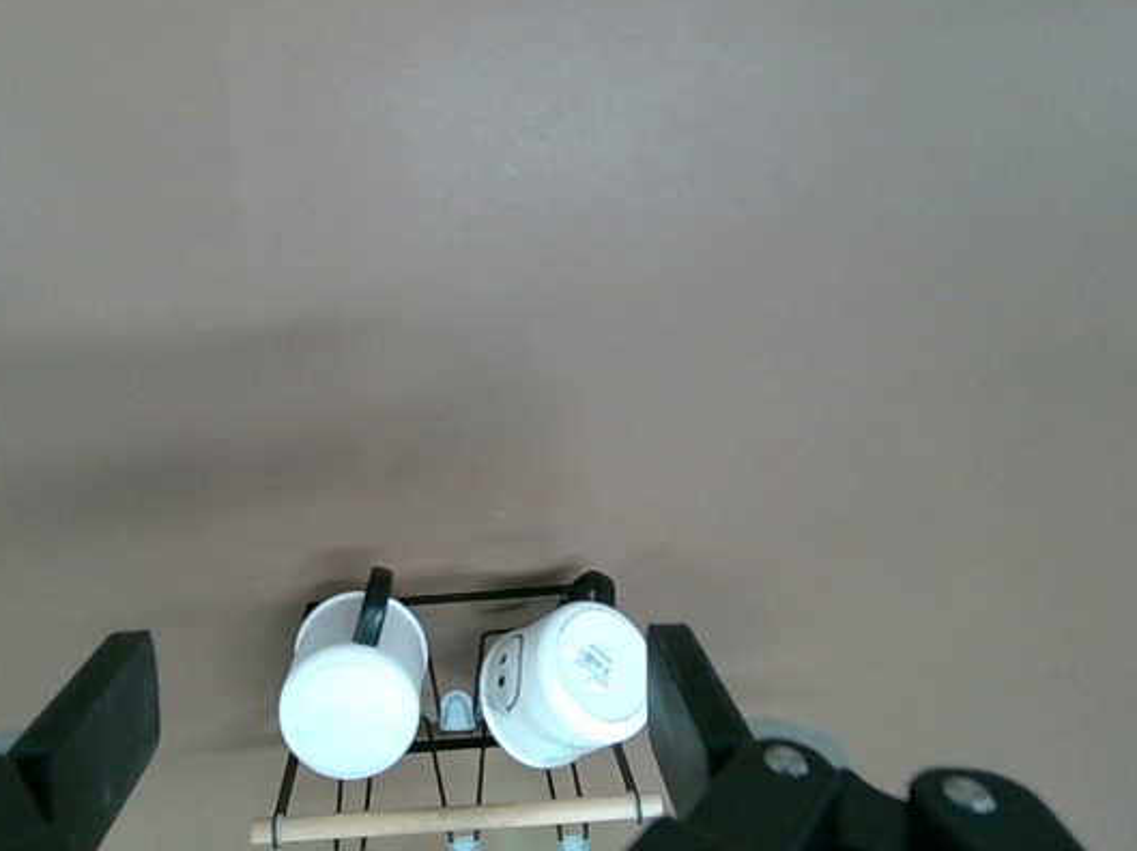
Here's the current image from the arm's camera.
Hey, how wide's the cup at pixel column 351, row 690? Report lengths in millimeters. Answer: about 82 mm
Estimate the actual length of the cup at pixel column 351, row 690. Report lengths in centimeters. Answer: about 12.7 cm
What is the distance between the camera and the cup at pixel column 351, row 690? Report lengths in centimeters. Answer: about 50.3 cm
